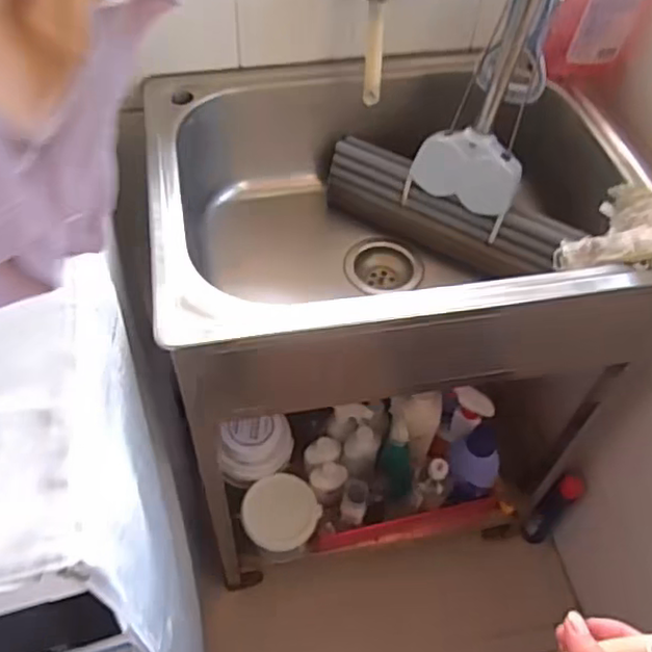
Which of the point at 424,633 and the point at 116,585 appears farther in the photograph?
the point at 424,633

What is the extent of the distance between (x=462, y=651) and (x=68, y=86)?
4.398ft

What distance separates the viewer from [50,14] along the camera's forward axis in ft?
0.717

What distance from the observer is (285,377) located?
1.043 m

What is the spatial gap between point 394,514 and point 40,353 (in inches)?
32.26

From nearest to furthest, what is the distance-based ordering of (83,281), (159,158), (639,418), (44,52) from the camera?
(44,52) < (83,281) < (159,158) < (639,418)

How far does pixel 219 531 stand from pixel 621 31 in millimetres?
916

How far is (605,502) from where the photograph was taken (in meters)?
1.091

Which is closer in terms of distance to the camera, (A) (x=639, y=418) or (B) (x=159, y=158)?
(B) (x=159, y=158)

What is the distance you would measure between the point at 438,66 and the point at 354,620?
99.5cm

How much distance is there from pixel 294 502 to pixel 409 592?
0.381 meters

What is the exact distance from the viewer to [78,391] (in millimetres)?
513

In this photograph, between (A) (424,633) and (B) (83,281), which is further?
(A) (424,633)

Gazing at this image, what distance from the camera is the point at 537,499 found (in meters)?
1.151

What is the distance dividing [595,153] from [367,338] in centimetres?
42.4

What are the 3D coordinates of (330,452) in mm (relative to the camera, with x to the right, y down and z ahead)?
(6, 218, 1154)

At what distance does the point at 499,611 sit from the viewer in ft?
4.275

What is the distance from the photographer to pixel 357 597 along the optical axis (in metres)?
1.287

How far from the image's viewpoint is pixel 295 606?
4.159ft

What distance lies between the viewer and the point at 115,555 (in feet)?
1.576

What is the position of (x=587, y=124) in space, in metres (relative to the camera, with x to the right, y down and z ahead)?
(0.325, -0.252, 0.832)

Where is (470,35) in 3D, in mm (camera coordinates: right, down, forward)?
(194, -391, 890)

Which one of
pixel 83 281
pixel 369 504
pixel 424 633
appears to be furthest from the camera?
pixel 424 633
